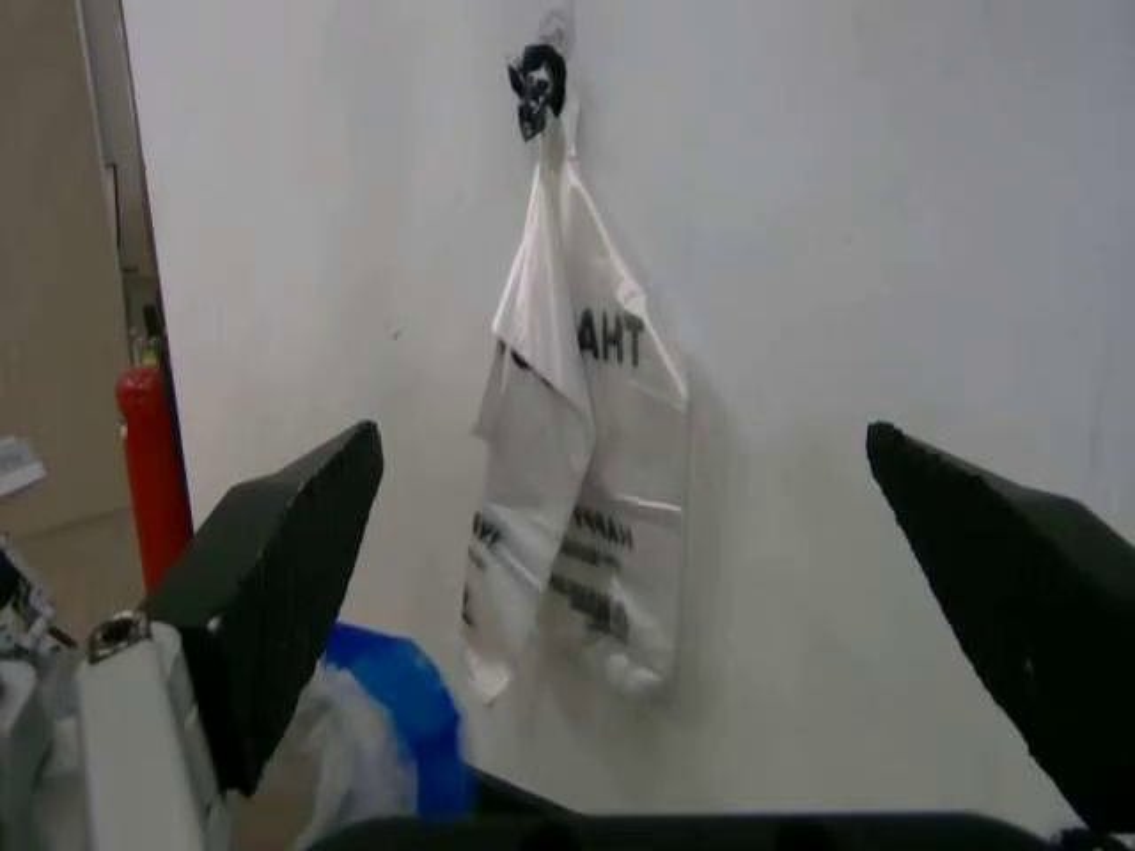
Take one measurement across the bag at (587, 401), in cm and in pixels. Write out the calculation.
True size ≈ 18.8 cm
Opposite edges: (485, 394), (687, 409)
Size in the image = √((687 − 485)² + (409 − 394)²) = 203 px
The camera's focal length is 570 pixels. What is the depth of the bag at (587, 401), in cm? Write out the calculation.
Depth = focal length × true size ÷ size in the image = 570 × 18.8 ÷ 203 = 52.8 cm
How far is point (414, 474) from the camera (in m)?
0.682
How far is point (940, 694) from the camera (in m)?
0.424
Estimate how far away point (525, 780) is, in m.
0.656
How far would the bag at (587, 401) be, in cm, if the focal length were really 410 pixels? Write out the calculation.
Depth = focal length × true size ÷ size in the image = 410 × 18.8 ÷ 203 = 38.0 cm
